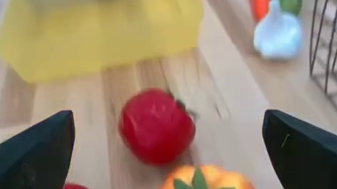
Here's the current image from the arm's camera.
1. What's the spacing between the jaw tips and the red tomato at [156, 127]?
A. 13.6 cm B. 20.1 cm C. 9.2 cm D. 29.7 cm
A
